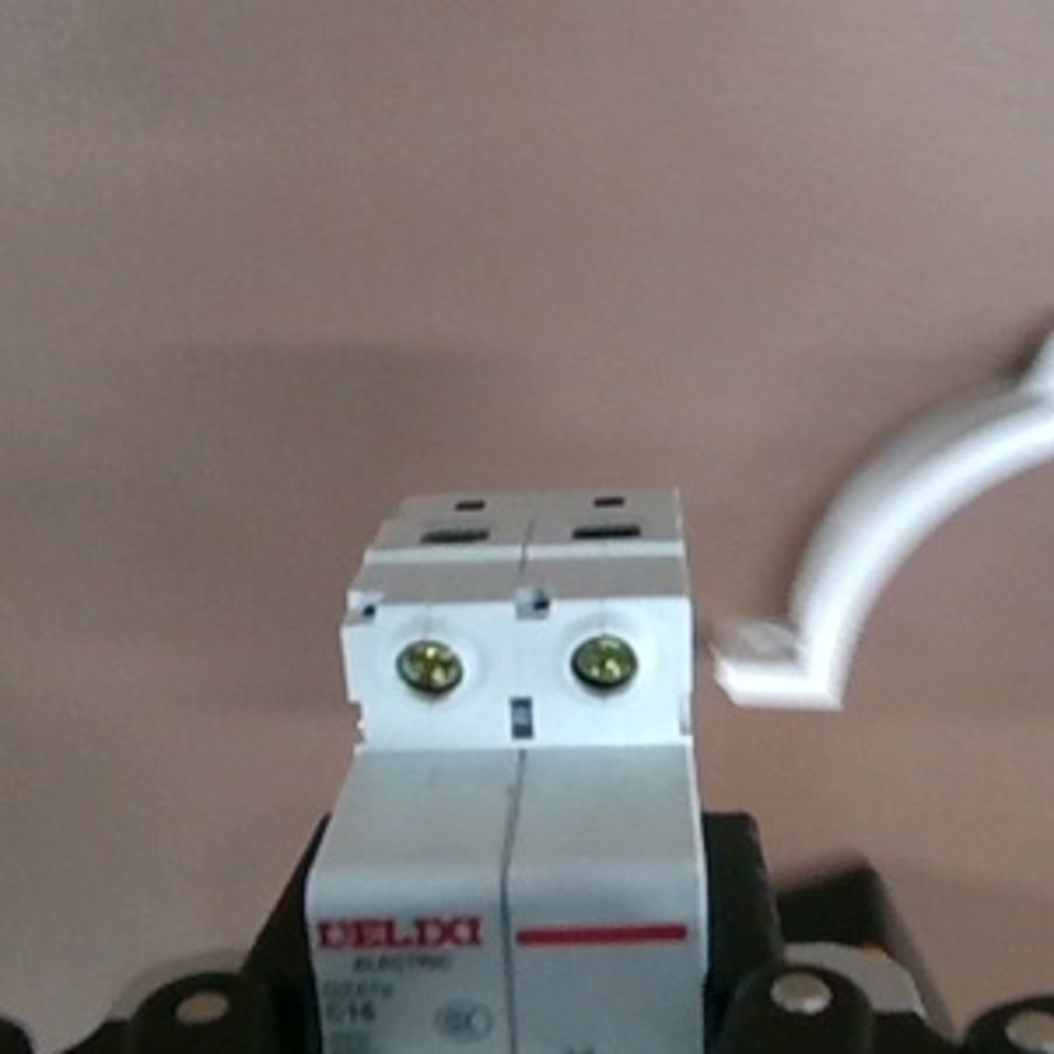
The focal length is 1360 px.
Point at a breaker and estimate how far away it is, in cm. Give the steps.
Position in the image: (502, 891)
Opposite edges: (320, 857), (702, 857)
Size in pixels = 702 - 320 = 382 px
Actual size ≈ 3.7 cm
Depth = focal length · actual size / size in pixels = 1360 · 3.7 / 382 = 13.2 cm
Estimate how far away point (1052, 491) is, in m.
0.268
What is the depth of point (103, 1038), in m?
0.118
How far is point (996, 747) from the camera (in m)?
0.288
